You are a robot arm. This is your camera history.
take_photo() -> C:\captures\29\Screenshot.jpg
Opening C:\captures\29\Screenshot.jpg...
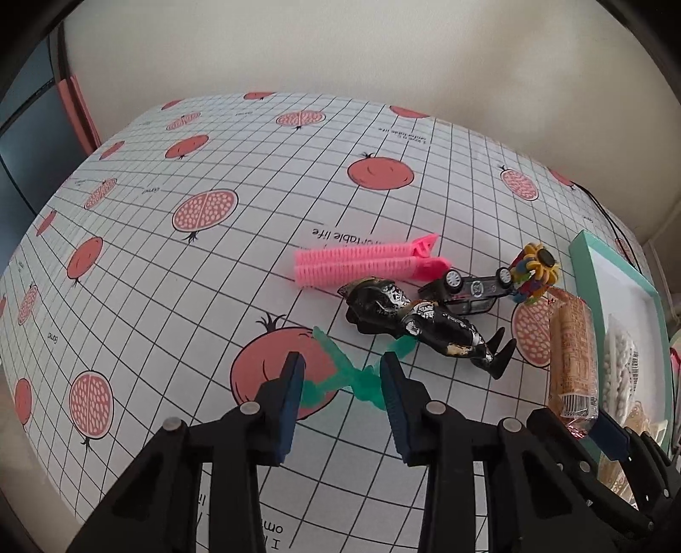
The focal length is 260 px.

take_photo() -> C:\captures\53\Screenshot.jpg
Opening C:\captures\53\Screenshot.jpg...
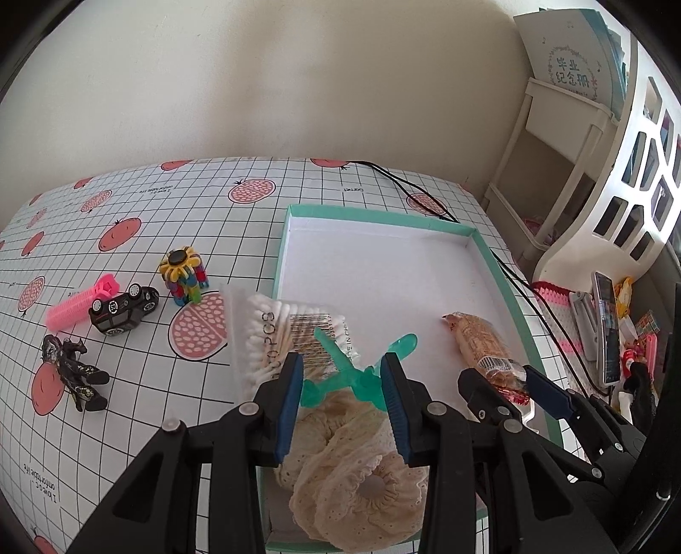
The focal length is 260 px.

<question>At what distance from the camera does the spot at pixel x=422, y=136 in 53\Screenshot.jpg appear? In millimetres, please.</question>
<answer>428</answer>
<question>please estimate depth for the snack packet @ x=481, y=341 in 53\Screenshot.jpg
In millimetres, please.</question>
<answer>179</answer>
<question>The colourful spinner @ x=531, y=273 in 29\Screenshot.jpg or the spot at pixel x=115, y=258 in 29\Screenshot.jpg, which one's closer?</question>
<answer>colourful spinner @ x=531, y=273 in 29\Screenshot.jpg</answer>
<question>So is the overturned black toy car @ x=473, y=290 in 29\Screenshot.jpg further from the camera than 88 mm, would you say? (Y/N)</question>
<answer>Y</answer>
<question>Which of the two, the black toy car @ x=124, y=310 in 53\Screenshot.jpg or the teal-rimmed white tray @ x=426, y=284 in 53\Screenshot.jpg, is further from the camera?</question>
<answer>teal-rimmed white tray</answer>
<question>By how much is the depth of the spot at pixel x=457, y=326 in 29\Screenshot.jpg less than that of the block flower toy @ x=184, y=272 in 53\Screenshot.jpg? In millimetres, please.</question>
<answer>54</answer>
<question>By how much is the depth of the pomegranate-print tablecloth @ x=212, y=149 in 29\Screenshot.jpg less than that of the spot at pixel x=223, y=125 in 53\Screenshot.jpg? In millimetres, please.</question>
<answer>109</answer>
